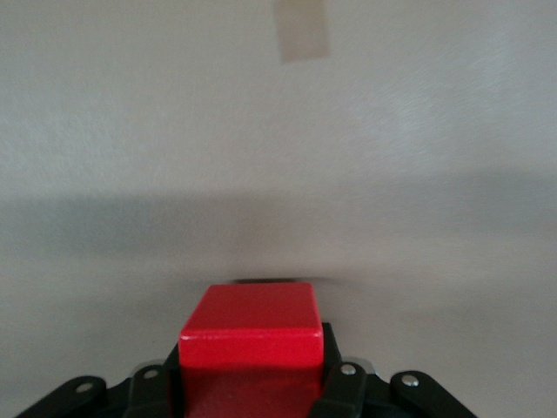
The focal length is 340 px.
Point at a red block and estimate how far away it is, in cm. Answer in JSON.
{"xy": [250, 344], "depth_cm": 11.4}
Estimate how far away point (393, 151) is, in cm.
15.9
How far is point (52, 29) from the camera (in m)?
0.153
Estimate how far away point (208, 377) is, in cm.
11.6
